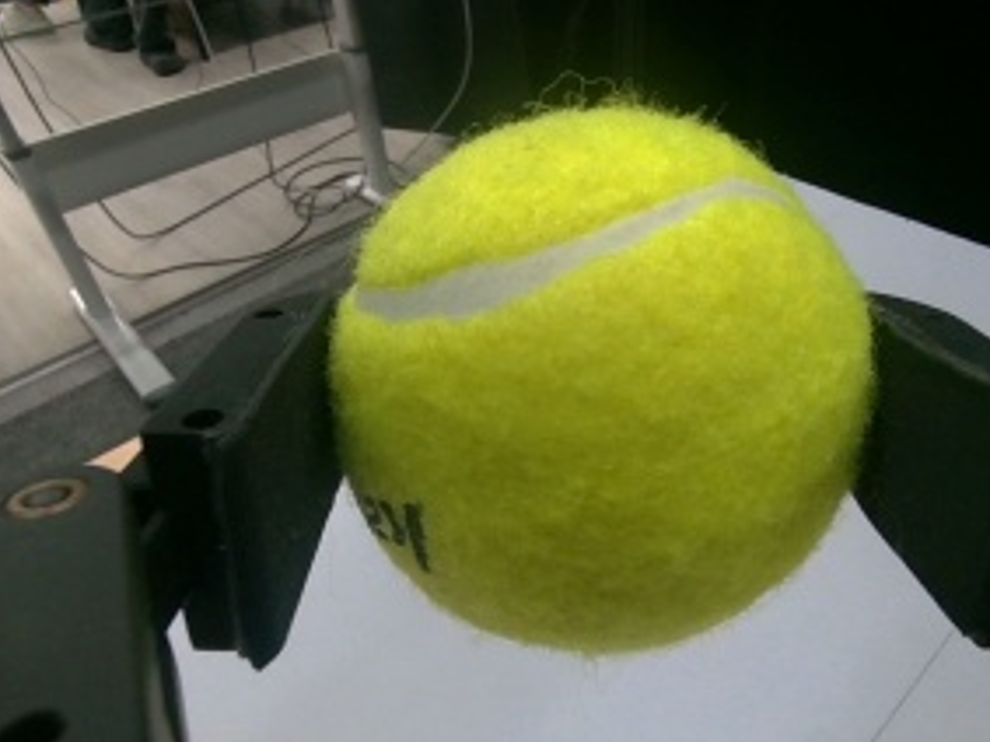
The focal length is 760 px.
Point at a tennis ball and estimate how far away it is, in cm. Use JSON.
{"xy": [599, 327], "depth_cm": 7.9}
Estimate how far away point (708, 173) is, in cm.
8.7
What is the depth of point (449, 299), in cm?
8.5
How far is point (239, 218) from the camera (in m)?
2.131
